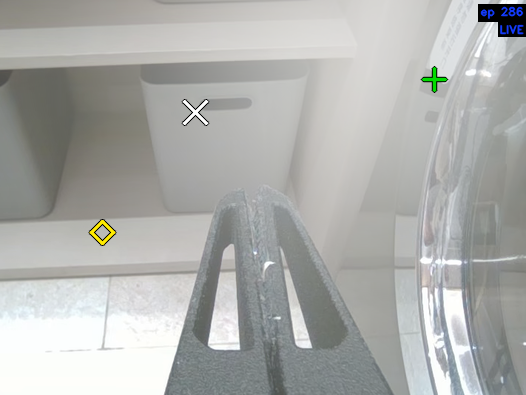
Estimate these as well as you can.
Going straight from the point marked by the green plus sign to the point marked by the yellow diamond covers 65 cm.
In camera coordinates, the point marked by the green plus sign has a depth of 36 cm.
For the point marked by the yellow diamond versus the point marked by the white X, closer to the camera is the point marked by the white X.
